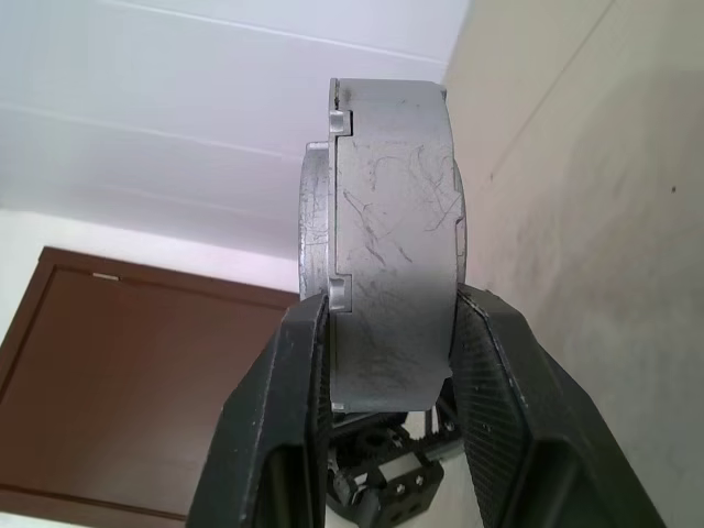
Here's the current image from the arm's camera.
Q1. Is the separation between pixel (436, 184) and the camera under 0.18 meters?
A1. yes

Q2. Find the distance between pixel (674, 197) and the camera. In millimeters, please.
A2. 161 millimeters

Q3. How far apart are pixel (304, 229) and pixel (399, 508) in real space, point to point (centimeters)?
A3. 14.4 centimeters

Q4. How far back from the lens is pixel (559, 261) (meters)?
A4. 0.243 meters

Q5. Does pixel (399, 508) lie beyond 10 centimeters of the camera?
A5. yes

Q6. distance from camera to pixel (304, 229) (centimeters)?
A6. 10.3 centimeters

